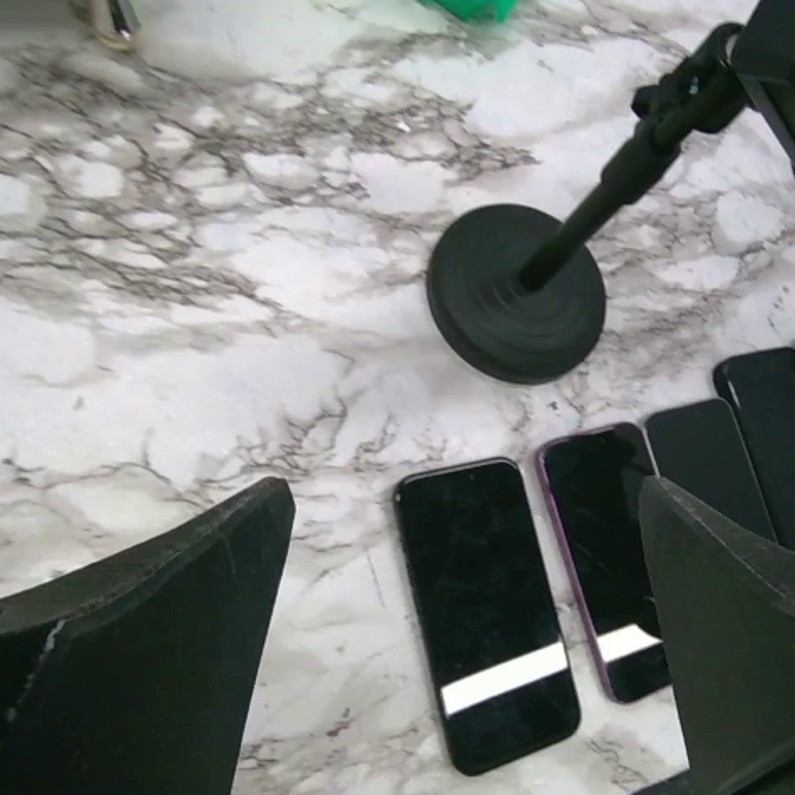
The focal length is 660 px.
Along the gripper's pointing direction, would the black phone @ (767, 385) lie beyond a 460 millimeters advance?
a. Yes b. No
b
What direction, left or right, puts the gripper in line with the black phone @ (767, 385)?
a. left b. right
b
